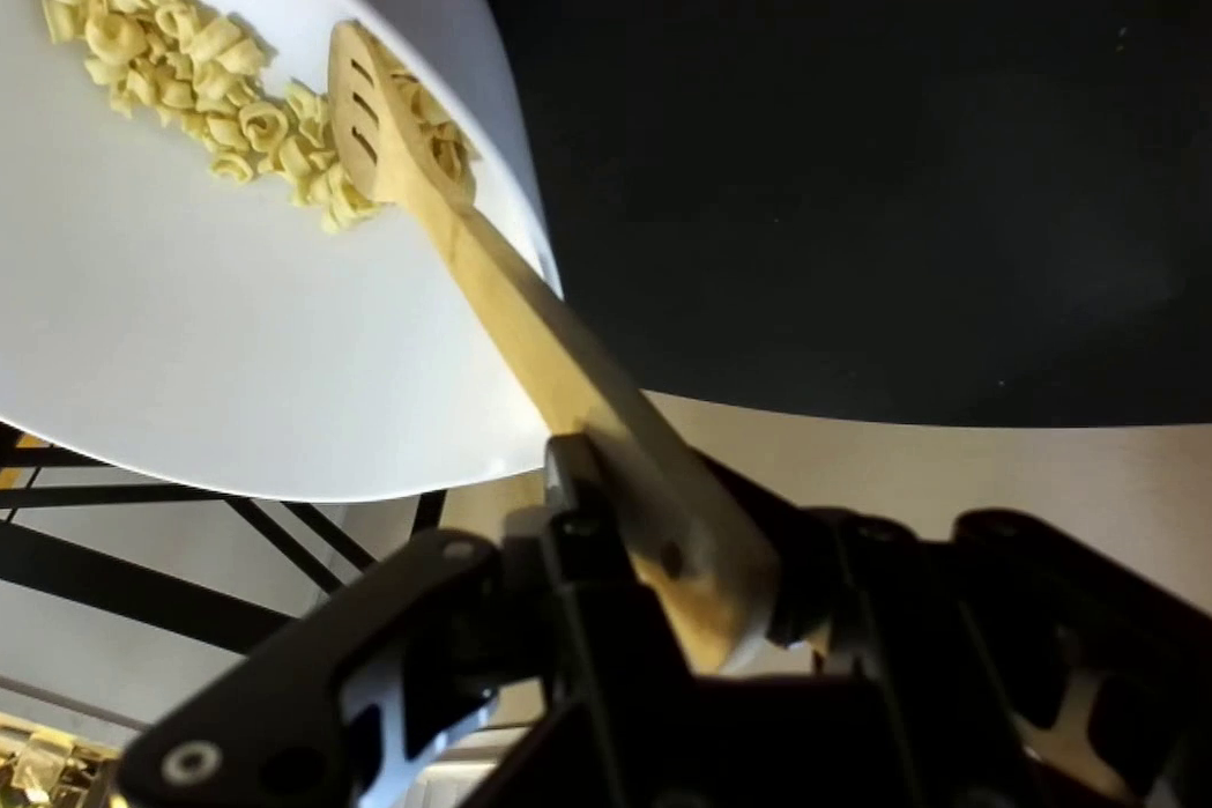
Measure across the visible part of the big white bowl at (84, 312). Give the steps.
Actual span: about 14.9 cm
Opposite edges: (30, 431), (195, 146)
Span in the image = sqrt((195 - 30)^2 + (431 - 146)^2) = 329 px
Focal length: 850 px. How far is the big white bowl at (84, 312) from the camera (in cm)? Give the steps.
Depth = focal length * actual span / span in the image = 850 * 14.9 / 329 = 38.5 cm
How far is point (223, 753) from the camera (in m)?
0.08
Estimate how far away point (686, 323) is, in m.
0.45
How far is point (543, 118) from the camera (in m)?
0.37
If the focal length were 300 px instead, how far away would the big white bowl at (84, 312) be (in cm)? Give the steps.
Depth = focal length * actual span / span in the image = 300 * 14.9 / 329 = 13.6 cm
